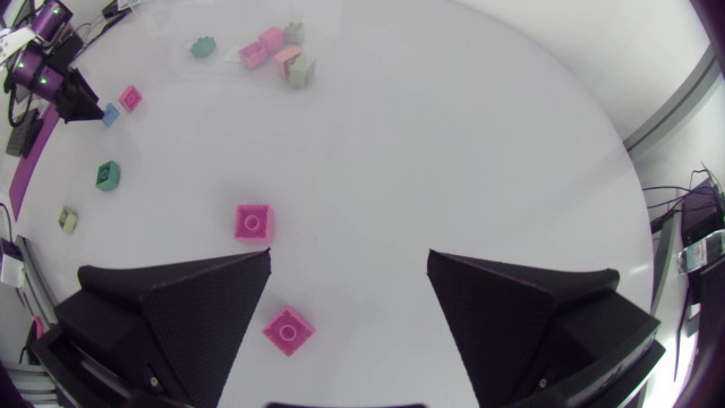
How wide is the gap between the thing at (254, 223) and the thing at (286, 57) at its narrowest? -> 17.2 centimetres
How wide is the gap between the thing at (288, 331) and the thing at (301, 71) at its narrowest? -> 24.7 centimetres
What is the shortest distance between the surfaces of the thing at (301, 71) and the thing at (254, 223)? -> 16.2 centimetres
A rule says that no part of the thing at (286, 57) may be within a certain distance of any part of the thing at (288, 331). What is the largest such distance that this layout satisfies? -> 26.0 centimetres
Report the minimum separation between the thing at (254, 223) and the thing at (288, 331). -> 5.8 centimetres
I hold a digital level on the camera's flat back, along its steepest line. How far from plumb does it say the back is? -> 69°
